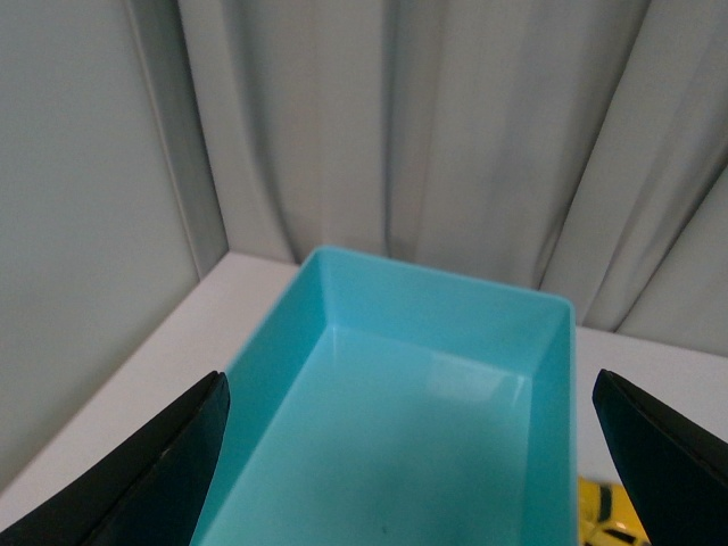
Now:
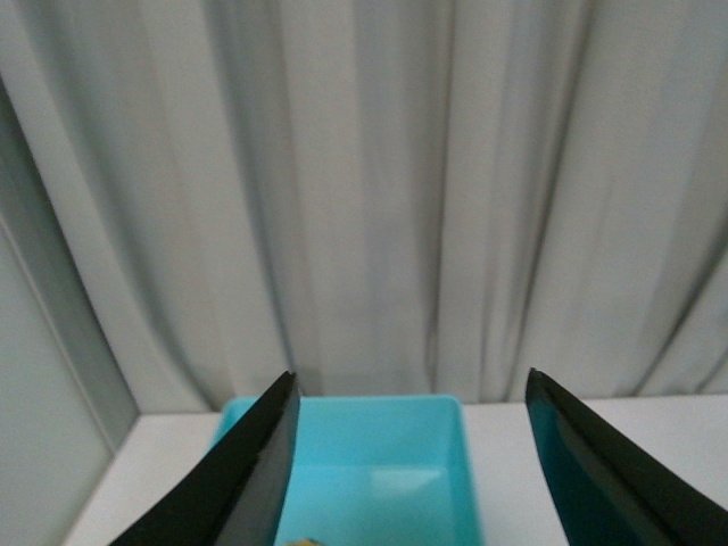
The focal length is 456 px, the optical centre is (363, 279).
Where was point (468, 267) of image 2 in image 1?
[631, 150]
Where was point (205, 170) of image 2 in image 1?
out of view
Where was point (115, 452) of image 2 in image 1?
[201, 277]
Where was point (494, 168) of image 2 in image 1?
[726, 3]
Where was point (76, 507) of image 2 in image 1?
[160, 315]
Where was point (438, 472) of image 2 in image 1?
[520, 380]
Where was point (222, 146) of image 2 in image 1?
out of view
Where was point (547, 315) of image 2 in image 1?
[713, 237]
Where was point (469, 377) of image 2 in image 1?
[583, 291]
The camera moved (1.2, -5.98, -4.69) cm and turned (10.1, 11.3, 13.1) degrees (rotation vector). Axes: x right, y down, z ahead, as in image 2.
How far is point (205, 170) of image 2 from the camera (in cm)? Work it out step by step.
Same point in image 1: out of view, so can't triangulate
Depth: about 39.5 cm
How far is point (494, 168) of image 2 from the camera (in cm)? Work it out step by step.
Same point in image 1: (726, 3)
Lens distortion: small
Without the rotation = (726, 3) rotated by (-10.1, -11.3, -13.1) degrees = (527, 74)
Disparity in y = 74 - 168 = -94 px
Pixels from centre = 74 - 279 = -205 px
Depth = (focal length * move down - pixels from centre * move ahead) / disparity = (456 * (-5.98) - (-205) * (-4.69)) / (-94) = (-2726.88 - 961.45) / (-94) = -3688.33 / (-94) = 39.2 cm
